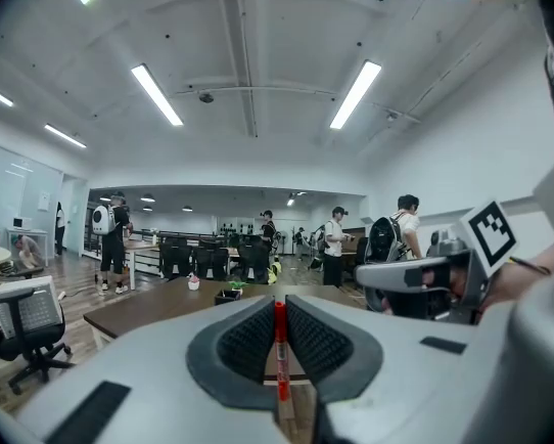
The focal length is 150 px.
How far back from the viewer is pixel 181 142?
3275 mm

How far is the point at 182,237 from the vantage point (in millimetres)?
2195

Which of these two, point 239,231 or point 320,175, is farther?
point 239,231

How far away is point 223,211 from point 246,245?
10.406ft

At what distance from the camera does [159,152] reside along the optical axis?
3.251 m

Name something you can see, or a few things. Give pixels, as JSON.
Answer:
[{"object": "red pen", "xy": [279, 349]}]

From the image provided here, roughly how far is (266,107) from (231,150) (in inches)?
51.02

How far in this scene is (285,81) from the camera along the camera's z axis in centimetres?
190.5

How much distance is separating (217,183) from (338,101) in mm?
2934

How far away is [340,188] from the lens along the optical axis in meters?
3.292

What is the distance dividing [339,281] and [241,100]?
400.5cm

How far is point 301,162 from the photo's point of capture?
3.342 metres

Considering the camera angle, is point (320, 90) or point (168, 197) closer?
point (320, 90)

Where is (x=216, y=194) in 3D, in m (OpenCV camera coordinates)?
(-2.075, -0.918, 4.992)

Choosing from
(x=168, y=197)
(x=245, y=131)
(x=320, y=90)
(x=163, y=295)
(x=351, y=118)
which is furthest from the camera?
(x=168, y=197)

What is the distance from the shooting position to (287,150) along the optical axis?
3.355 metres

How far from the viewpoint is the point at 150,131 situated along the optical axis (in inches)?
118.33

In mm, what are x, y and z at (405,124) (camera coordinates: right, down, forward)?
(2264, -1704, 1942)
